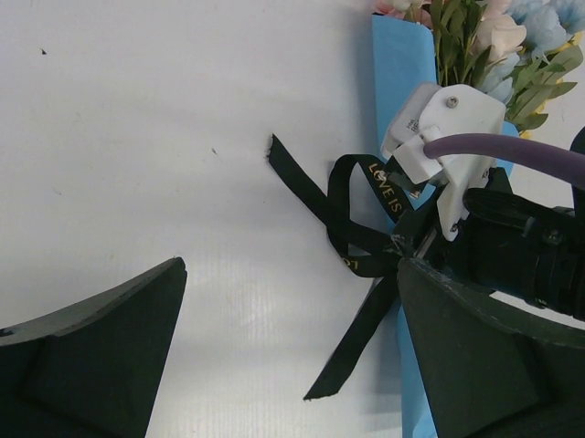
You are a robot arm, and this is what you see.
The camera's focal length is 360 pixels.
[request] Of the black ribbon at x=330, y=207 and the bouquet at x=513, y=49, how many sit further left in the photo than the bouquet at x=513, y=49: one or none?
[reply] One.
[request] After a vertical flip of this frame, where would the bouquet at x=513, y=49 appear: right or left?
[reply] Right.
